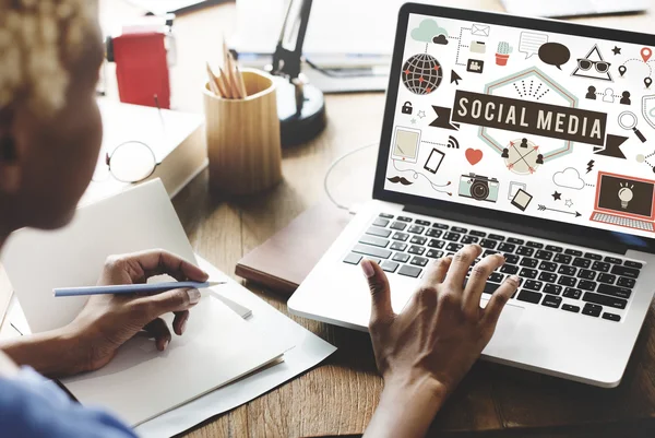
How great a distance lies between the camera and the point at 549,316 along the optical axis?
2.79ft

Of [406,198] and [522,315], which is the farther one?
[406,198]

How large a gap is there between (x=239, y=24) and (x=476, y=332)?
934 millimetres

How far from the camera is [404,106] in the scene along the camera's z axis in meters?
1.01

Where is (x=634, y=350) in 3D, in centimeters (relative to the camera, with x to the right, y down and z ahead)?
(35, 15, 85)

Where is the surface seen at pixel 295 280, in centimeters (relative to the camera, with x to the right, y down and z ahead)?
(-4, 8, 94)

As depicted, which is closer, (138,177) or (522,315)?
(522,315)

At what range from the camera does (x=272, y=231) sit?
1082mm

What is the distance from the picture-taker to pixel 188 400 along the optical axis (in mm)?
778

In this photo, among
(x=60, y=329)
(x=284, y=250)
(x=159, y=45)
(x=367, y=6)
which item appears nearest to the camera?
(x=60, y=329)

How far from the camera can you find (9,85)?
47 centimetres

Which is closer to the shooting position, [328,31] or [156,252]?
[156,252]

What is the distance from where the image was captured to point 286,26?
132 cm

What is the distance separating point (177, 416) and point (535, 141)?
0.57 meters

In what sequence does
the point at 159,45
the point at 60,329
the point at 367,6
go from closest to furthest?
the point at 60,329 < the point at 159,45 < the point at 367,6

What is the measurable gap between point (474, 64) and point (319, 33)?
61 cm

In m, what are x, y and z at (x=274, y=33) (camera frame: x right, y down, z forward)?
(-0.10, -0.37, 1.46)

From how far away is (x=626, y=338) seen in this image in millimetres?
819

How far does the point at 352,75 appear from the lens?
4.94ft

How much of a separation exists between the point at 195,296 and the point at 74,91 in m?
0.38

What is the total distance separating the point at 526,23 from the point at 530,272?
0.32 m

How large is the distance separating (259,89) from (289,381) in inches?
20.9

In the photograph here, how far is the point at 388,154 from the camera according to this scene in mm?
1033
